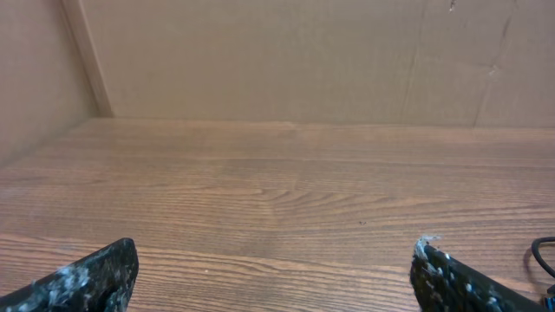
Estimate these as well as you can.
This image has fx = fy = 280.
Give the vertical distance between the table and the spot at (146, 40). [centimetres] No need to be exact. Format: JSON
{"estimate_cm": 18}
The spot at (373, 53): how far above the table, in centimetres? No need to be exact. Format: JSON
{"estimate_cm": 14}
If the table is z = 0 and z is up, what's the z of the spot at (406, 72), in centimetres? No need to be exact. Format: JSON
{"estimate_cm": 11}
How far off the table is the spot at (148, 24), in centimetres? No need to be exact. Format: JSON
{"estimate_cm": 20}
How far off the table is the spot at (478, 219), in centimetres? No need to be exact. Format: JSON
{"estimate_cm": 0}
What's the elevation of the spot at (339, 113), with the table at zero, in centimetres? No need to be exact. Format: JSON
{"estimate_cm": 2}
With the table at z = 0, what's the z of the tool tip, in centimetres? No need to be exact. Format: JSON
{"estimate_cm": 17}
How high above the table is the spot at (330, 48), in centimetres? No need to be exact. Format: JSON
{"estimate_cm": 15}
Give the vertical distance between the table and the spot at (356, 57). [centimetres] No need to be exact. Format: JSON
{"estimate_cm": 14}
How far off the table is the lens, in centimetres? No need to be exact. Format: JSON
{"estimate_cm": 25}
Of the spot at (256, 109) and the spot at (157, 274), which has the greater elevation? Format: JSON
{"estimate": "spot at (256, 109)"}
